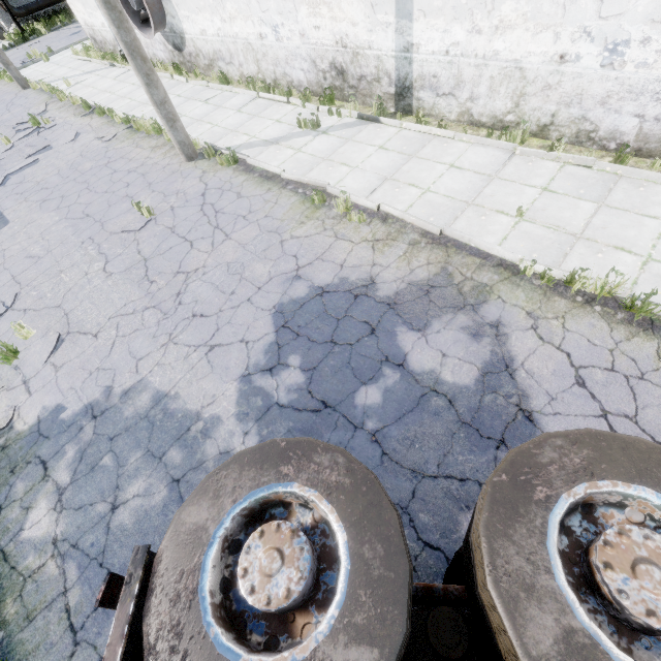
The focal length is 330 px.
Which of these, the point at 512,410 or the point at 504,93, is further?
the point at 504,93

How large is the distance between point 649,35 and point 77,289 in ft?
38.4

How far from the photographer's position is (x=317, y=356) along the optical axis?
5.31m

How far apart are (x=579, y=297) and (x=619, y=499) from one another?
4.47 metres

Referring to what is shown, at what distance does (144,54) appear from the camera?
7.89 meters

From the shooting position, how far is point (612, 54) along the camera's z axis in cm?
584

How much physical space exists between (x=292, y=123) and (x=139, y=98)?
27.9 feet

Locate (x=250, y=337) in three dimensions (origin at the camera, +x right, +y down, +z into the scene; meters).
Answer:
(-1.40, 0.12, 5.77)

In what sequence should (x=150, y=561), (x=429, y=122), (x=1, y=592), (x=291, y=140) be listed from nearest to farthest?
(x=150, y=561)
(x=1, y=592)
(x=429, y=122)
(x=291, y=140)

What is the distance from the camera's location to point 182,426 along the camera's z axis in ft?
16.6

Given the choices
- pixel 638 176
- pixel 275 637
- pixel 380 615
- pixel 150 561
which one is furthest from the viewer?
pixel 638 176

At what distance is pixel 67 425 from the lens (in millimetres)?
5422

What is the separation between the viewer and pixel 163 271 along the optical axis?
7.21 m

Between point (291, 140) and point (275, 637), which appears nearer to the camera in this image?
point (275, 637)

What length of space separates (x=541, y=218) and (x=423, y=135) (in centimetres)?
399

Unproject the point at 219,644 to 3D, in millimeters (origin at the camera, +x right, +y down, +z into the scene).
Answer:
(-467, 1323, 1391)

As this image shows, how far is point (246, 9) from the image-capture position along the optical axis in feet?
33.8

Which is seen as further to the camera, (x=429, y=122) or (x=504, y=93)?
(x=429, y=122)

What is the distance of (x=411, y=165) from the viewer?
7773 mm

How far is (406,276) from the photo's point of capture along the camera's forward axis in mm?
5922

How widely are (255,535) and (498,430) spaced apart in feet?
11.9

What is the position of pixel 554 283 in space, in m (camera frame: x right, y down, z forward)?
(3.58, -0.75, 5.30)

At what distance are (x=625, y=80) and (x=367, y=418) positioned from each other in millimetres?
7615
